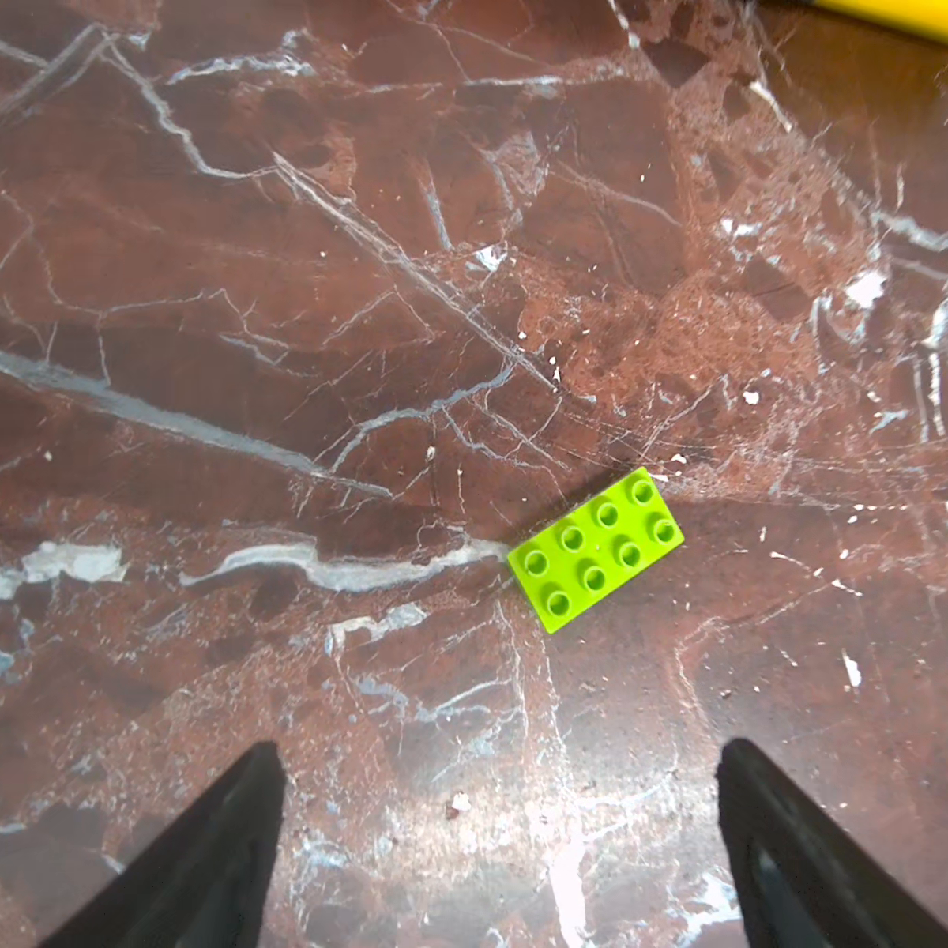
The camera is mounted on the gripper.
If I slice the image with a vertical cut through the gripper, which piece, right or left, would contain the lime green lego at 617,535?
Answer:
right
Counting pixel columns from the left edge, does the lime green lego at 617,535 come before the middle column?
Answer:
no
